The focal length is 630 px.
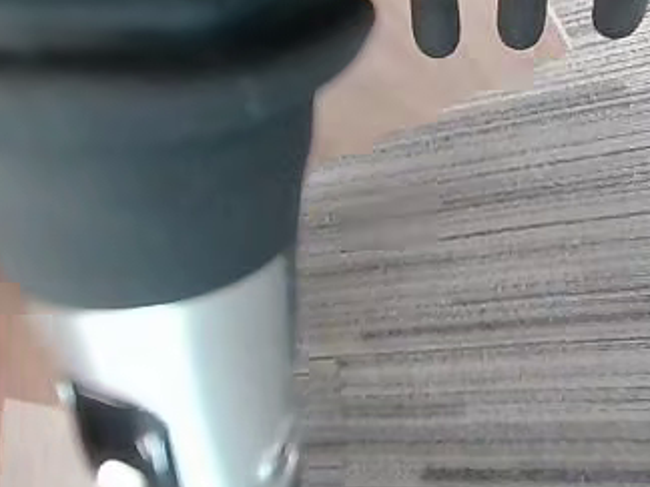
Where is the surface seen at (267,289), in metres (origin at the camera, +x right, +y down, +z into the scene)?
(-0.007, 0.006, 0.082)

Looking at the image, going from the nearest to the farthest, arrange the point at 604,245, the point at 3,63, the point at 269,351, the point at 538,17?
the point at 3,63
the point at 269,351
the point at 538,17
the point at 604,245

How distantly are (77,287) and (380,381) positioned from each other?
24.79 inches

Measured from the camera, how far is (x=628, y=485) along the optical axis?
1.828 ft

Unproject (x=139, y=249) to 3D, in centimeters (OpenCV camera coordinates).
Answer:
(-1.9, 0.1, 7.1)

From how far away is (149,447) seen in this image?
0.091 metres

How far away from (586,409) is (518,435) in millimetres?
71

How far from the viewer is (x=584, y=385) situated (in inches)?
22.81

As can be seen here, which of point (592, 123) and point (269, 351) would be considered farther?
point (592, 123)

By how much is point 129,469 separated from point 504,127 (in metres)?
0.604

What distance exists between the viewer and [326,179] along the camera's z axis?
2.416 ft

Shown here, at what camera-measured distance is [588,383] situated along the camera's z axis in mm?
578

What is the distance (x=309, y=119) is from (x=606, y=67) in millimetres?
612

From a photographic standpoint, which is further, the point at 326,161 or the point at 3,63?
the point at 326,161

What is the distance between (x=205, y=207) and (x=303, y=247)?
2.211 feet

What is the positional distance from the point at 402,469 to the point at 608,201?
34.5 centimetres

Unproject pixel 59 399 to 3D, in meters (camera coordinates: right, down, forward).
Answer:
(-0.197, 0.117, 0.515)

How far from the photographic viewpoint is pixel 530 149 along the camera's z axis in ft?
2.039

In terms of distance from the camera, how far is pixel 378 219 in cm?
69.8

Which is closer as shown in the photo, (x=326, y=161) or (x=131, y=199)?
(x=131, y=199)

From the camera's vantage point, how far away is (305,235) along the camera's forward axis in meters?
0.743

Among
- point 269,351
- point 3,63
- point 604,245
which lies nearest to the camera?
point 3,63

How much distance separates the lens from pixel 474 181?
2.125 ft
